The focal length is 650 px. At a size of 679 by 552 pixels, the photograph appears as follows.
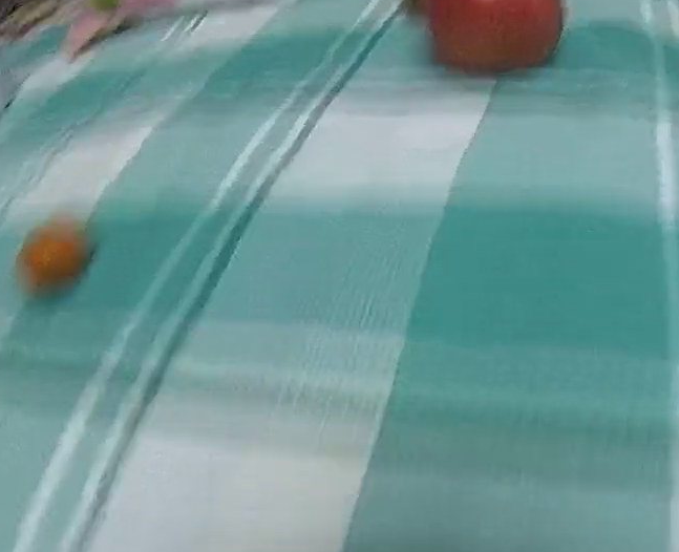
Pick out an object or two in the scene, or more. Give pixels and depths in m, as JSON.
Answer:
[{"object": "small orange mandarin", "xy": [55, 253], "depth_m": 0.241}, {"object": "red round fruit", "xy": [493, 9], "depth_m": 0.264}]

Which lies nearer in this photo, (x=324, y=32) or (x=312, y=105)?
(x=312, y=105)

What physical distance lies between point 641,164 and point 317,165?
126 mm

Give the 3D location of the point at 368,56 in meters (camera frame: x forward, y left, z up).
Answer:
(0.338, -0.011, 0.120)

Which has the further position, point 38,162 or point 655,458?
point 38,162

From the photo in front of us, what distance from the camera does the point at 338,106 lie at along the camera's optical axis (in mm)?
299

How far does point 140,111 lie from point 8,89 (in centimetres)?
22.3

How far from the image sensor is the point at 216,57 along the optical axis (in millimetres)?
398

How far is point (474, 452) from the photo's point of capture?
0.489 feet

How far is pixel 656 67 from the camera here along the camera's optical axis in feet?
0.90

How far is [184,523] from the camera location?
156 millimetres

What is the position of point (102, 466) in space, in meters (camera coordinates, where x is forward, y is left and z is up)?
(0.177, 0.072, -0.052)

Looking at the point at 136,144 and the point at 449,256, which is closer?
the point at 449,256

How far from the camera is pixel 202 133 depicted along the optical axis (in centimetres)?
31.4

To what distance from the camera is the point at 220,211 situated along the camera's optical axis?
0.839 ft

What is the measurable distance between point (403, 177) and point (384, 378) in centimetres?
9.4

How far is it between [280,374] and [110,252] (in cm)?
11.5

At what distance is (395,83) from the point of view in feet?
1.00
